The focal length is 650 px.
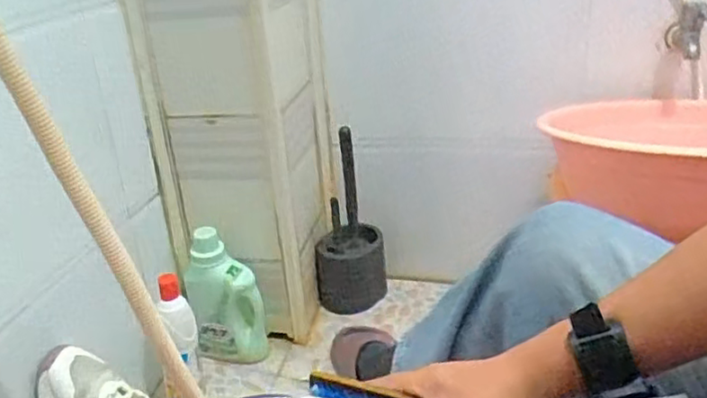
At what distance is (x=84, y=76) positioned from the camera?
94.1cm

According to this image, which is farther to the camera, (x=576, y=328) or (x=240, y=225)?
(x=240, y=225)

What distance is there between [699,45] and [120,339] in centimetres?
88.6

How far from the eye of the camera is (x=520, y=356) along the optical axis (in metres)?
0.484

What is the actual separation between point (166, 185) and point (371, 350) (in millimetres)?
410

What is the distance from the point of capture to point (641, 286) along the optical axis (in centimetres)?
45.8

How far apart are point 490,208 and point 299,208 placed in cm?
42.0

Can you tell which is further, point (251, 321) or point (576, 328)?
point (251, 321)

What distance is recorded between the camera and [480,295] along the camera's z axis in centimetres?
70.9

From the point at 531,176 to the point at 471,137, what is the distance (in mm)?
150

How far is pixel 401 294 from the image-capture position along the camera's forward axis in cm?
123.6

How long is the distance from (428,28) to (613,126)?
1.156 ft

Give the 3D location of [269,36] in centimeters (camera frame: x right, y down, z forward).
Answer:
(-13.9, -26.7, 106.1)

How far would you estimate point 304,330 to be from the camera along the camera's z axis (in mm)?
1166

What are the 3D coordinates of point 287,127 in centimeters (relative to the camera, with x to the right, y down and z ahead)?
(-10.8, -11.7, 105.4)

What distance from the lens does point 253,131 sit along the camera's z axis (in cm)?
100.6

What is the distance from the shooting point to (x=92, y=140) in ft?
3.298

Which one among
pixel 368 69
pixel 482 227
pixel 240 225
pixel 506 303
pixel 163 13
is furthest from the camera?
pixel 482 227

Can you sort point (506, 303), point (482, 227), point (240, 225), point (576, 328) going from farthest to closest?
point (482, 227)
point (240, 225)
point (506, 303)
point (576, 328)

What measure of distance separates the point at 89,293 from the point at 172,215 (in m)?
0.230

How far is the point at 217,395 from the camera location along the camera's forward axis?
1032 millimetres

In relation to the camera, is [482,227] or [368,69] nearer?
[368,69]

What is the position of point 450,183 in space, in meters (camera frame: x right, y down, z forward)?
(0.187, -0.031, 1.293)
